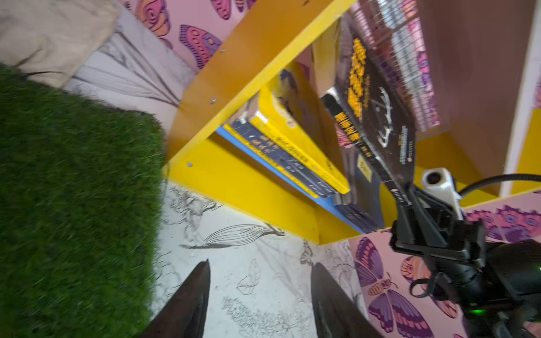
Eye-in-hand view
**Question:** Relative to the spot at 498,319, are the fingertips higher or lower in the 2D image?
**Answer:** higher

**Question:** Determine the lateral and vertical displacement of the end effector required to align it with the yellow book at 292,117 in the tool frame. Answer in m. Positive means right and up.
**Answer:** (0.042, 0.032)

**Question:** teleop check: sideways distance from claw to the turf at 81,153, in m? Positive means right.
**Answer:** -0.190

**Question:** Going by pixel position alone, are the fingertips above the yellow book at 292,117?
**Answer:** no

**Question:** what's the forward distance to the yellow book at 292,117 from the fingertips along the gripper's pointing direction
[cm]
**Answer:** 16.9

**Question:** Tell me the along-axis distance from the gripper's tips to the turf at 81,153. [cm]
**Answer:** 12.9

